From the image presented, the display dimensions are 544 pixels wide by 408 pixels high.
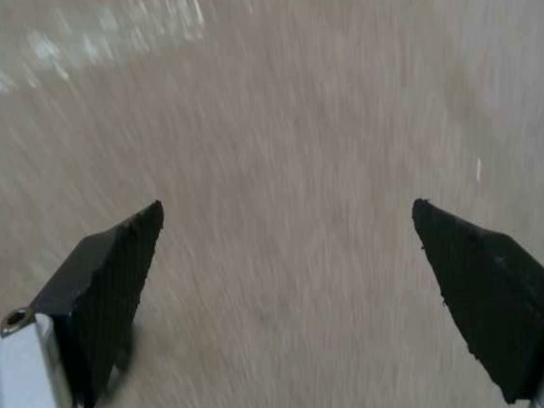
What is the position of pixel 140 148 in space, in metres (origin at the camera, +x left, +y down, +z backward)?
(0.111, -0.035, -0.258)

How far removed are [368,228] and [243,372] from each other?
0.144 metres

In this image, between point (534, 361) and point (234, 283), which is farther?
point (234, 283)

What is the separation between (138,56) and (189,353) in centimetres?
19.8

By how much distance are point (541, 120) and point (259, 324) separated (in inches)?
13.87

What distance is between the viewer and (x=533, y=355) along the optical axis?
0.241 ft

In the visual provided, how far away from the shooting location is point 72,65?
26.1 cm

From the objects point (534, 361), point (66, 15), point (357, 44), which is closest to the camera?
point (534, 361)

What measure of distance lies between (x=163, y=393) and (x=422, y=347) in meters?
0.217

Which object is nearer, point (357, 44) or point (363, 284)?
point (363, 284)

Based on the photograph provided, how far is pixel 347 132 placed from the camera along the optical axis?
298mm

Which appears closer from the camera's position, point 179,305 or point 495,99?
point 179,305

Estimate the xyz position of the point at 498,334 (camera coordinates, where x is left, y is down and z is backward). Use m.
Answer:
(-0.060, 0.026, -0.083)

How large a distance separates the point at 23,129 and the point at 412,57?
36.7 cm

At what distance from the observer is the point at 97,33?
0.271 metres

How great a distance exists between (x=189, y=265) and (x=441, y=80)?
0.293 m

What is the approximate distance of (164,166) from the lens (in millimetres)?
258

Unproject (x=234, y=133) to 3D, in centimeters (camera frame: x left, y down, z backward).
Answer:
(3.4, -4.7, -27.6)

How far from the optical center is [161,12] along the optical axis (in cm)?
28.6

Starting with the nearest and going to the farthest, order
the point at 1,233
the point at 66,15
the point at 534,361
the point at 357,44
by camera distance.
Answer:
the point at 534,361 → the point at 1,233 → the point at 66,15 → the point at 357,44

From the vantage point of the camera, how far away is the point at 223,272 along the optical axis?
9.84 inches

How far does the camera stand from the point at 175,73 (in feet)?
0.909

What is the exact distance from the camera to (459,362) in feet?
0.894
